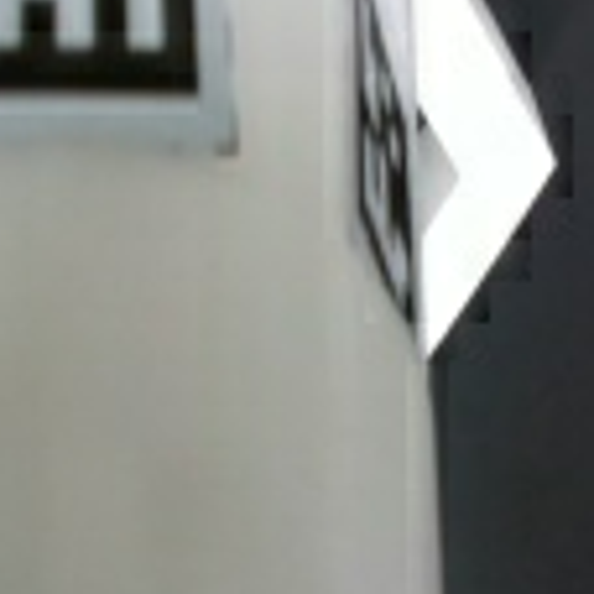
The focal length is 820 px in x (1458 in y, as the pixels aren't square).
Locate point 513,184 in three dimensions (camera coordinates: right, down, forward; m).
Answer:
(0.064, -0.019, 0.240)

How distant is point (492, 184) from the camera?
24.0 cm

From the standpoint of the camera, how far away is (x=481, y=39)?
225 mm

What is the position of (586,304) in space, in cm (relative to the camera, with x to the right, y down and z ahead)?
(10.5, 0.1, 29.0)

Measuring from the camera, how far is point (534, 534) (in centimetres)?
32.3

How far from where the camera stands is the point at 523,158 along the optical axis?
0.780ft

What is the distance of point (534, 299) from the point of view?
0.29 meters

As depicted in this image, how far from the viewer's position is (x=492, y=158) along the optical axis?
0.24 meters

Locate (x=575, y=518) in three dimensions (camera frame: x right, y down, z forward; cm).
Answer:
(11.2, 5.0, 32.2)

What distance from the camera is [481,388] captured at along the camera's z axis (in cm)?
29.9

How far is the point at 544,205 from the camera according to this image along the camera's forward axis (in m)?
0.28

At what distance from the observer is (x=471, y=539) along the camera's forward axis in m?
0.32
